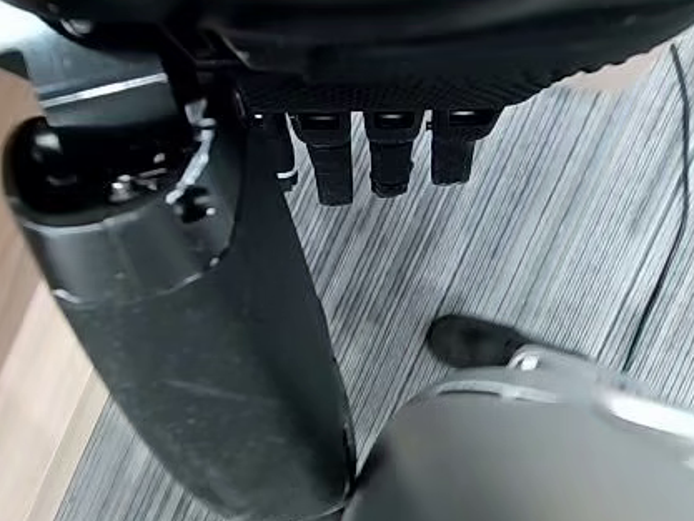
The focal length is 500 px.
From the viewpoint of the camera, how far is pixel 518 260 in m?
0.561

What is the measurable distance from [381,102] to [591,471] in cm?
7.8

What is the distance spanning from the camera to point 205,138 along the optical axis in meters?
0.057

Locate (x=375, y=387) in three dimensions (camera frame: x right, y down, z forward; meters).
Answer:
(0.032, 0.143, 0.580)

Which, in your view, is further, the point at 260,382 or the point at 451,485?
the point at 451,485

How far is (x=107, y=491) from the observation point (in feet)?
2.041

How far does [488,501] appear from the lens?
93 millimetres

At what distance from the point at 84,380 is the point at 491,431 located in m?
0.437

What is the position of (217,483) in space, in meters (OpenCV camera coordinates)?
(-0.021, 0.036, 0.083)

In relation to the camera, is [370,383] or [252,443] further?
[370,383]

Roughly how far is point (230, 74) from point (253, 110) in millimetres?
11

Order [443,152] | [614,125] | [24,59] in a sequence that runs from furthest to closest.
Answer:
[614,125] > [443,152] > [24,59]

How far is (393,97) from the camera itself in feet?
0.245

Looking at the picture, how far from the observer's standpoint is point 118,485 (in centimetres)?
62.1

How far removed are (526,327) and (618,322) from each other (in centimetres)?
9.5

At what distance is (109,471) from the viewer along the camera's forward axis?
24.42 inches

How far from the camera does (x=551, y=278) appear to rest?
55.7 centimetres

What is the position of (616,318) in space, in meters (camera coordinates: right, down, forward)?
(0.289, 0.062, 0.550)

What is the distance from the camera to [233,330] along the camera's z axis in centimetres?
6.6

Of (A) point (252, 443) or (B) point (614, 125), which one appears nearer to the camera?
(A) point (252, 443)

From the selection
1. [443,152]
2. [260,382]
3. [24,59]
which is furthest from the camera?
[443,152]

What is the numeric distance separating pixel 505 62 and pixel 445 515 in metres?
0.077
